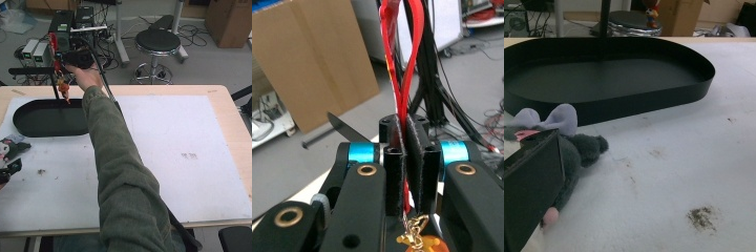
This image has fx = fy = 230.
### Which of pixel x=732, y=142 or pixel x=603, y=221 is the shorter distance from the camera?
Pixel x=603, y=221.

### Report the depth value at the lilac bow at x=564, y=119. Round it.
17 cm.

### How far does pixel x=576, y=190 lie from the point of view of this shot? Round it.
18 cm.

